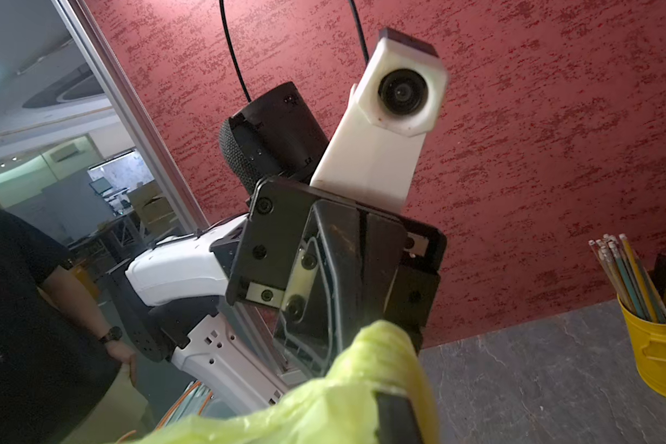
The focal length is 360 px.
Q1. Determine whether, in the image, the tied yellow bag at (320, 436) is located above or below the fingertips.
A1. Below.

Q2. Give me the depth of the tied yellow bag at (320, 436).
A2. 7.1 cm.

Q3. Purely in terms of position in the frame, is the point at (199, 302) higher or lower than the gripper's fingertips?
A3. Higher.

